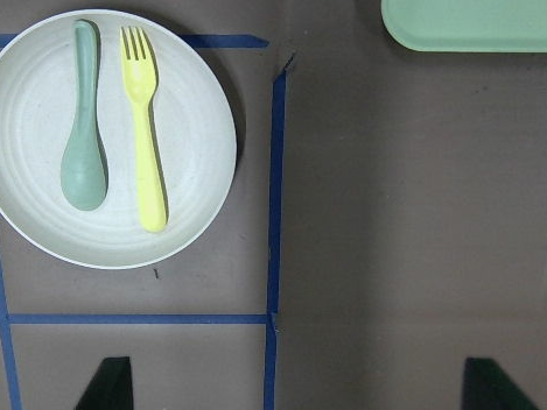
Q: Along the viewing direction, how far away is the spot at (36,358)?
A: It's 484 mm away.
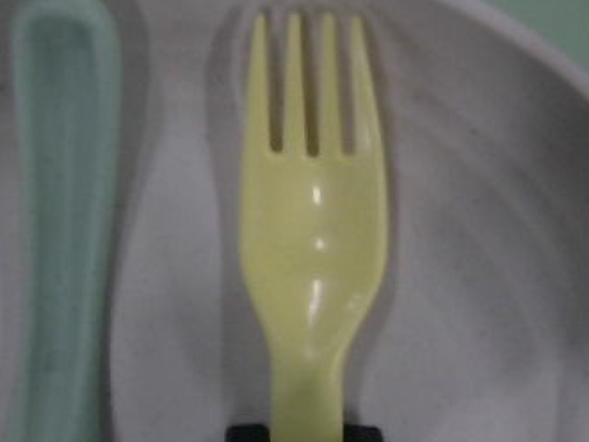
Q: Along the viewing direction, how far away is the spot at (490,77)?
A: It's 143 mm away.
